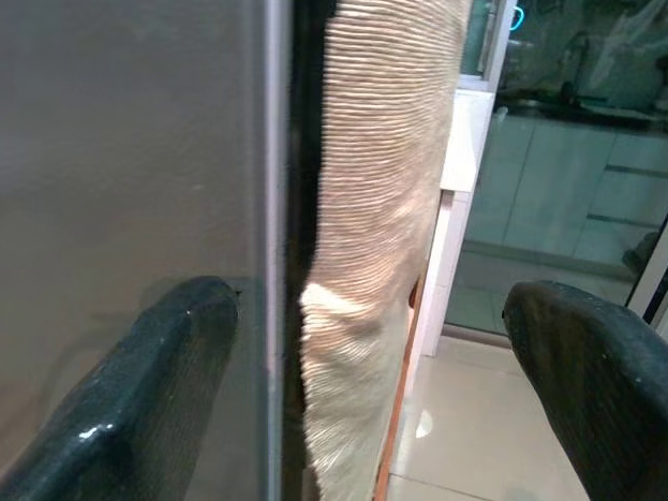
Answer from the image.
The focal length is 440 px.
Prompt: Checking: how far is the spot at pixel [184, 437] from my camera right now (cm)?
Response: 7.2 centimeters

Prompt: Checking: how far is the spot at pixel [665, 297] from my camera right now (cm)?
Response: 129.5 centimeters

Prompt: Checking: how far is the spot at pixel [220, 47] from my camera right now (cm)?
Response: 13.6 centimeters

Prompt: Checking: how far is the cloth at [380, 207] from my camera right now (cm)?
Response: 16.0 centimeters

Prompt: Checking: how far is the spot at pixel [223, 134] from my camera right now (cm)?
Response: 14.9 centimeters

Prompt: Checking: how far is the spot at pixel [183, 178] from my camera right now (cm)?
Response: 16.1 centimeters

